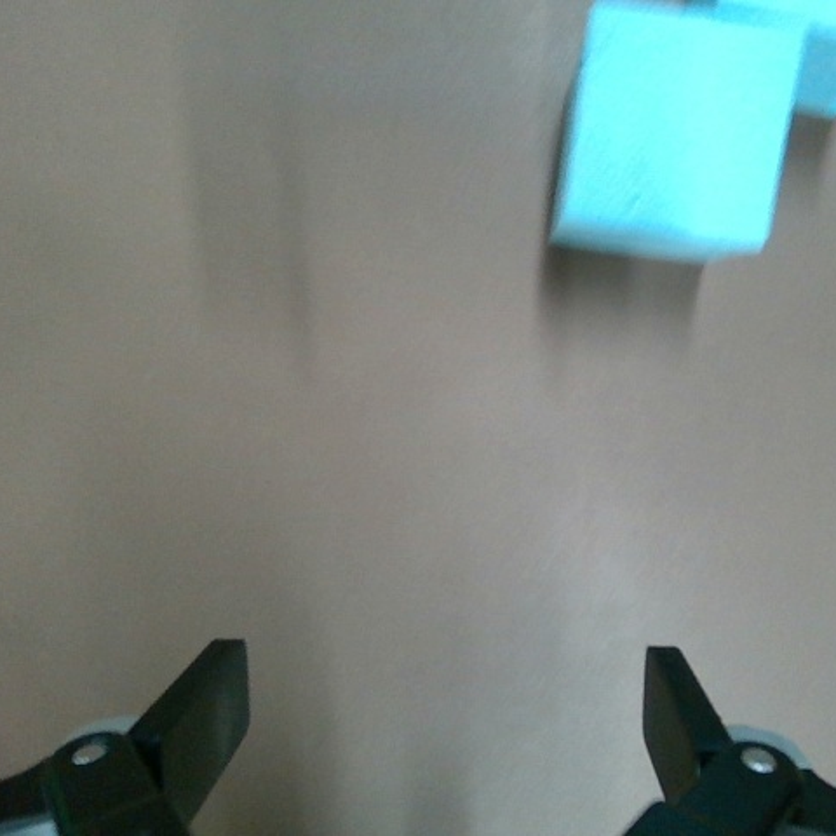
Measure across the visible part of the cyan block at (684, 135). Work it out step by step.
Actual size ≈ 6.0 cm
Edges: (570, 114), (783, 153)
Size in the image = √((783 - 570)² + (153 - 114)²) = 217 px
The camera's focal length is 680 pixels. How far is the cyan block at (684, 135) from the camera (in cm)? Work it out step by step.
Distance = focal length · actual size / size in the image = 680 · 6.0 / 217 = 18.8 cm
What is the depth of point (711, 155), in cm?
18.7
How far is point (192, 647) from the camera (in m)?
0.290
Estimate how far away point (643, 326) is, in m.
0.256
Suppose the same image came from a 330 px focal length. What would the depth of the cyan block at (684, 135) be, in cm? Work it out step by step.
Distance = focal length · actual size / size in the image = 330 · 6.0 / 217 = 9.1 cm
